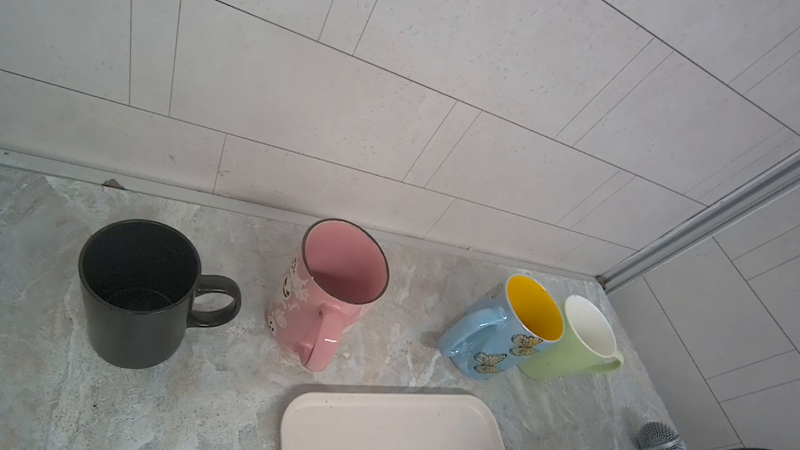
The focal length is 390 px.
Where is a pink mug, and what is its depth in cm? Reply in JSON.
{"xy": [336, 259], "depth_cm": 39.7}
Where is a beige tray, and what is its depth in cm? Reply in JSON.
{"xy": [367, 447], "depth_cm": 38.8}
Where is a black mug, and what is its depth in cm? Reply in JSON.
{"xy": [145, 281], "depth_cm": 35.7}
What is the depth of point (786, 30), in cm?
42.4
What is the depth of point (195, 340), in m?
0.369
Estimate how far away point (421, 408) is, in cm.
44.0
